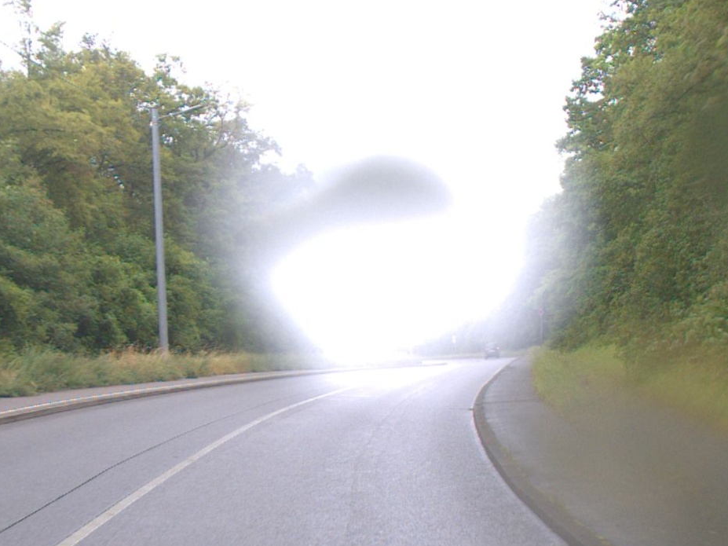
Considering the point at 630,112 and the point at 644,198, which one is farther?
the point at 644,198

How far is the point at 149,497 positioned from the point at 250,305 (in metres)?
56.1

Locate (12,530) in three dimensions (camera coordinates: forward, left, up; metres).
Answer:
(9.51, 2.70, -1.89)

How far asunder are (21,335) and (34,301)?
2.12 m

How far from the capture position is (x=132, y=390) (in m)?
29.9

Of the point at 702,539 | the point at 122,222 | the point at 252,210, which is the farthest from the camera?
the point at 252,210

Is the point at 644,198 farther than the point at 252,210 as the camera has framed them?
No

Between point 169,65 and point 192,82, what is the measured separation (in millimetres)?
7326

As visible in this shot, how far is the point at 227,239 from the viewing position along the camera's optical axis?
73519mm

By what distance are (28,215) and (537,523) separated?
97.1ft

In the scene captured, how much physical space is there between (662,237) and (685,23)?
843 inches

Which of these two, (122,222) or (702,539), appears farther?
(122,222)

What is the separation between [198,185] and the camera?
78328 mm

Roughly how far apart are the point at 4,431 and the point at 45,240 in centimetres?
1847

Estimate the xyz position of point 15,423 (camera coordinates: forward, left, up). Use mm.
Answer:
(20144, 5668, -2322)

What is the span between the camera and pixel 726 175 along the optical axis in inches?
995

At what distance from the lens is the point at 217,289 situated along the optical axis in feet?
209

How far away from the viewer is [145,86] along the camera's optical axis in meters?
70.2

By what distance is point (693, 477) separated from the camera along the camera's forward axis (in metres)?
12.1

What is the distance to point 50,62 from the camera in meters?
51.9

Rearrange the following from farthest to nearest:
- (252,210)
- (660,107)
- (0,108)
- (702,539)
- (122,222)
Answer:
(252,210) > (122,222) > (0,108) > (660,107) > (702,539)

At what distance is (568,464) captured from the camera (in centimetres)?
1406

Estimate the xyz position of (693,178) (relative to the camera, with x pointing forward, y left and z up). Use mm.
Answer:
(28088, -7014, 1914)
